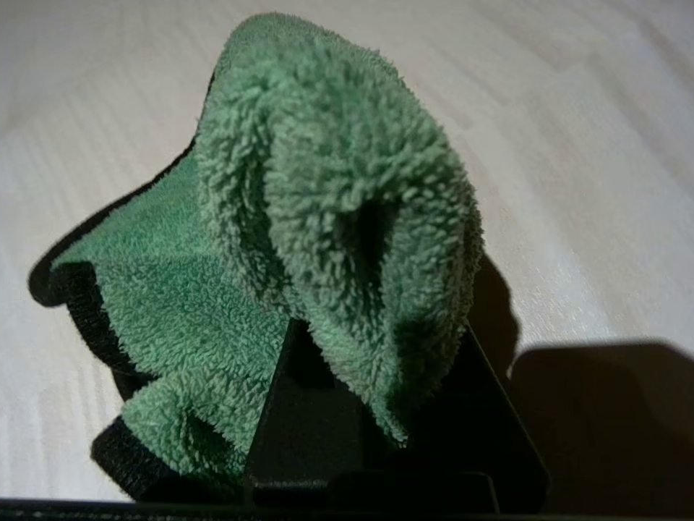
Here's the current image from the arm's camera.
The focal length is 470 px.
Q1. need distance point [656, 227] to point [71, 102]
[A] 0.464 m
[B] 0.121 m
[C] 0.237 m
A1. [C] 0.237 m

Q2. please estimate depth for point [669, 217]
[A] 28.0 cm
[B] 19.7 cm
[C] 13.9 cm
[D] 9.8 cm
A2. [C] 13.9 cm

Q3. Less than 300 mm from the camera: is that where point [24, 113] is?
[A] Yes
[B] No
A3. [A] Yes

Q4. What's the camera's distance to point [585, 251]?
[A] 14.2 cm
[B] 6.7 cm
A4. [A] 14.2 cm

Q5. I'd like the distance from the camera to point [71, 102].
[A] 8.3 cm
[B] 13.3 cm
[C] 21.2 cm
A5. [C] 21.2 cm

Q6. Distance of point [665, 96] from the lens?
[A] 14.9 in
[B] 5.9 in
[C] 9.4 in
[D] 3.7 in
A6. [B] 5.9 in

